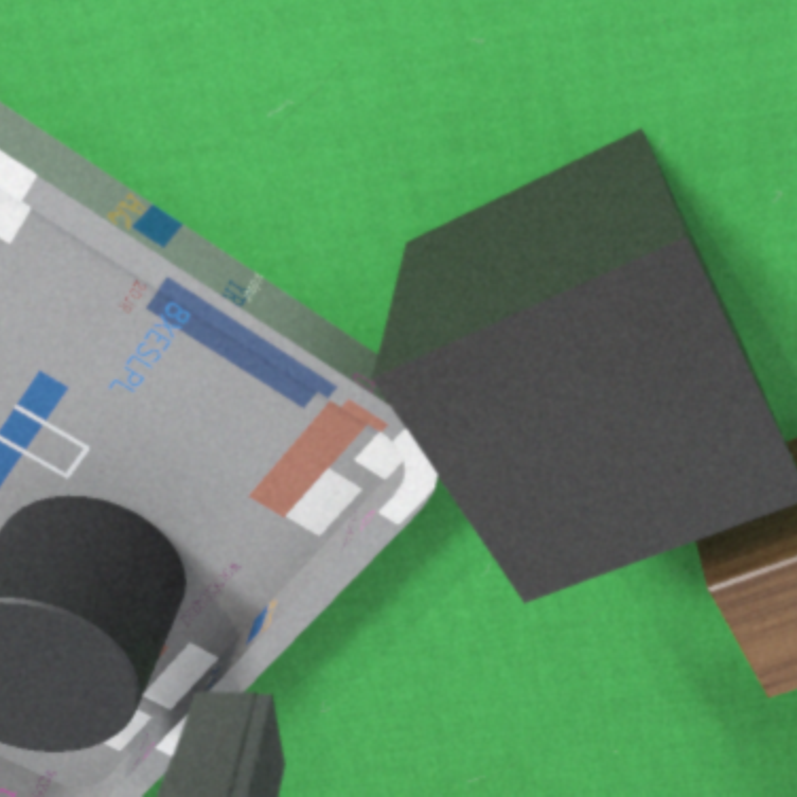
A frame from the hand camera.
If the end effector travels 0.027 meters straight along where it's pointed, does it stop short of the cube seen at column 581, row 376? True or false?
True.
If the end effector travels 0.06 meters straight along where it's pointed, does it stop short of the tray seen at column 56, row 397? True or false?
True.
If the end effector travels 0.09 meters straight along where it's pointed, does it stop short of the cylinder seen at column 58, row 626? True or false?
False.
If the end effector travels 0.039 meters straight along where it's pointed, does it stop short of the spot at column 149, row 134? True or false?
True.
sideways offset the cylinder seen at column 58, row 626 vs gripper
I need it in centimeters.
left: 9
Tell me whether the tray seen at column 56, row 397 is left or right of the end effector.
left
